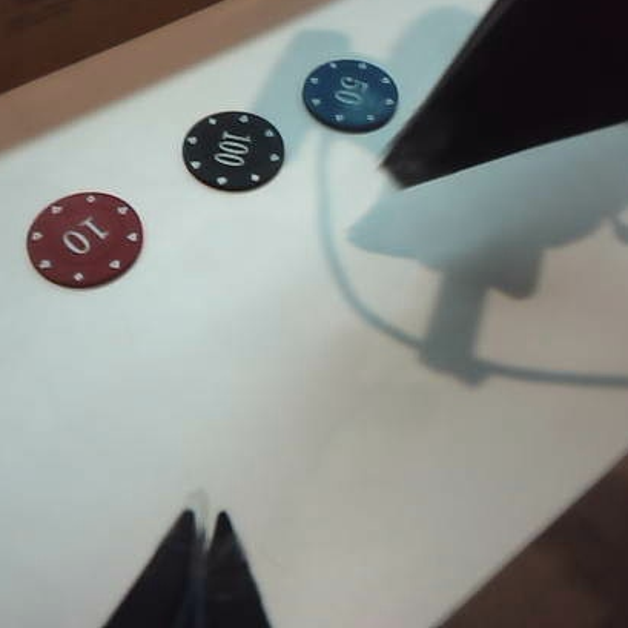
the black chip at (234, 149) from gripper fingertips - 18.6 cm
